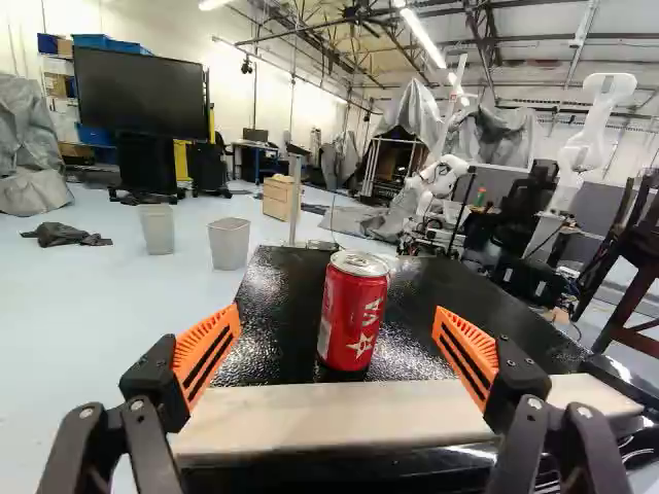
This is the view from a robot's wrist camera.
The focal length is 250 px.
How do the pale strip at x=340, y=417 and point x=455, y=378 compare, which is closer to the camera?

The pale strip at x=340, y=417.

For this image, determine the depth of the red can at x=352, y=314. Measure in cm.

22.3 centimeters.

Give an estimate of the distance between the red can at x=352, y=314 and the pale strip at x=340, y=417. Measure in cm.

8.1 centimeters.

